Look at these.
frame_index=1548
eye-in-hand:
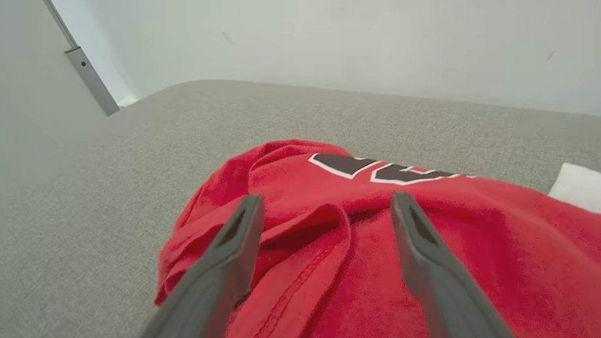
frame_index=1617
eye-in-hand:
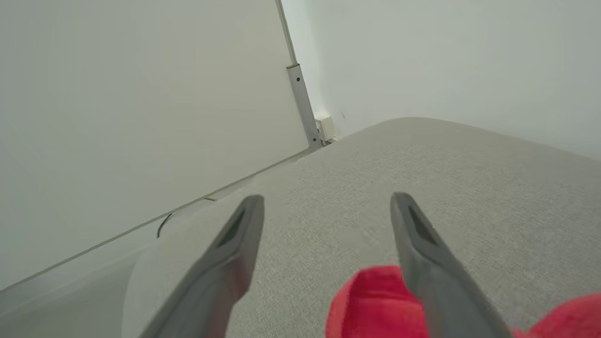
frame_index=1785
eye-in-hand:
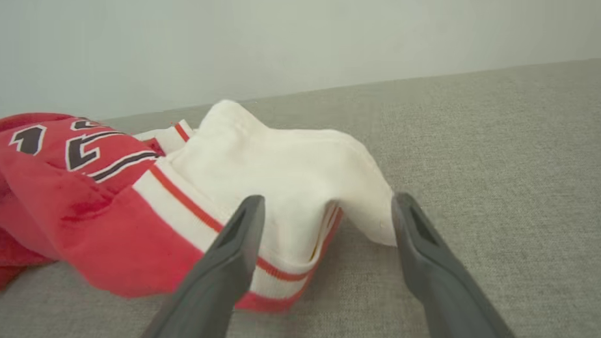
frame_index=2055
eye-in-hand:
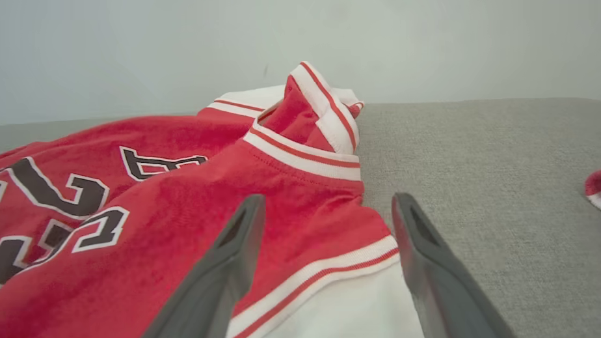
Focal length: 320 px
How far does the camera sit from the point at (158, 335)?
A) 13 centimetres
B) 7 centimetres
B
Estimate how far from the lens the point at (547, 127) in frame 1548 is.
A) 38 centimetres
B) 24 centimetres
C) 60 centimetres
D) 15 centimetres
B
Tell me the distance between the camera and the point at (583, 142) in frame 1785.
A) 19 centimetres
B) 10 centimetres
A
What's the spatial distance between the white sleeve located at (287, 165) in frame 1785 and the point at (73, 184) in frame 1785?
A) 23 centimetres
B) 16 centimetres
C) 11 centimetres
C
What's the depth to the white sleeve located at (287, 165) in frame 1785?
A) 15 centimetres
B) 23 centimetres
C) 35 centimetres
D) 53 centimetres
A
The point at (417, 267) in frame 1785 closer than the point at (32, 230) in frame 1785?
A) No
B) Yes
B
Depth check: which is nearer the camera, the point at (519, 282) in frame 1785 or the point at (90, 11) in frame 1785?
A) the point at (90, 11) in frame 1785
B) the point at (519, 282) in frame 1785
B
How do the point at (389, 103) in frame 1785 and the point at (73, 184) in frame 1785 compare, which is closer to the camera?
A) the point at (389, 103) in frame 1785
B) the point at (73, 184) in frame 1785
B
